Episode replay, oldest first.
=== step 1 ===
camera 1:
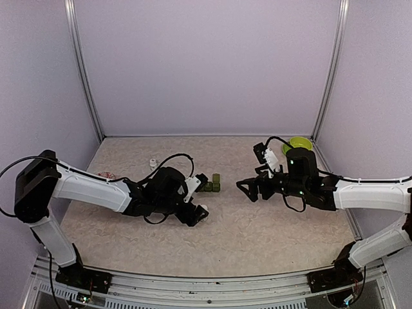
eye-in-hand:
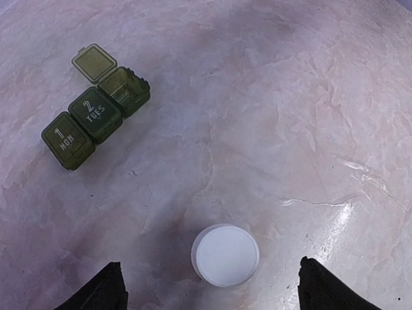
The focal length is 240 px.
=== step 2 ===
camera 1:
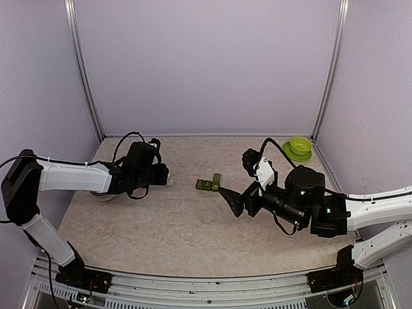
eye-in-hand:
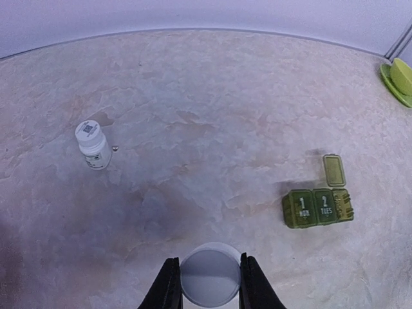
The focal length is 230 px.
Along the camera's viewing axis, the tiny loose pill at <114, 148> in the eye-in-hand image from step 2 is 24.2 cm out.
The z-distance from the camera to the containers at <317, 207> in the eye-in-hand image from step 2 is 21.6 cm.
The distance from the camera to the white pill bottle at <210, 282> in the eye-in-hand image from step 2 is 8.3 cm.
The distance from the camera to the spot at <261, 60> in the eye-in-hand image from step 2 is 35.7 cm.
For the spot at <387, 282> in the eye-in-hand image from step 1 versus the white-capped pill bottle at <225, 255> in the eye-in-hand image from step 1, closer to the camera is the white-capped pill bottle at <225, 255> in the eye-in-hand image from step 1.
